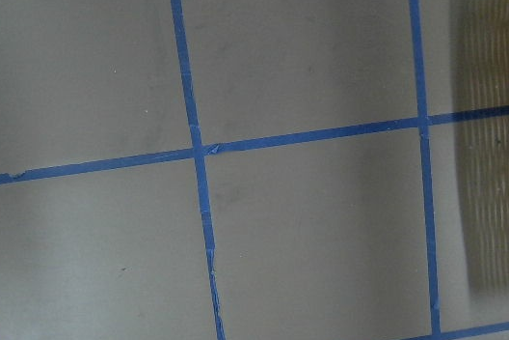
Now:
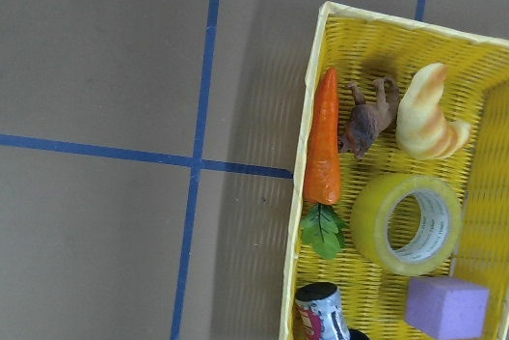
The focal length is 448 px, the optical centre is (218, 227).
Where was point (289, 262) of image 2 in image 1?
out of view
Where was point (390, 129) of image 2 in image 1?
out of view
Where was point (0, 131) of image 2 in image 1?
[242, 138]
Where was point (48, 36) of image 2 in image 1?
[267, 39]
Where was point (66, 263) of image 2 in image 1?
[320, 247]
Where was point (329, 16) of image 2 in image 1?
out of view
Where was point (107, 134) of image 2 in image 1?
[335, 115]
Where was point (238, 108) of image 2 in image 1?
[454, 55]
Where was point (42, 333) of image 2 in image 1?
[310, 318]
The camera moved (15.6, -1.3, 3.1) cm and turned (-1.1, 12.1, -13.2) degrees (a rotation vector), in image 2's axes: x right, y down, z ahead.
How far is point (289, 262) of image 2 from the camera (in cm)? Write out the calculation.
Same point in image 1: out of view, so can't triangulate
Depth ≈ 44.0 cm
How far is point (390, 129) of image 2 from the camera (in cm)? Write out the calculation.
Same point in image 1: out of view, so can't triangulate
Depth ≈ 50.9 cm
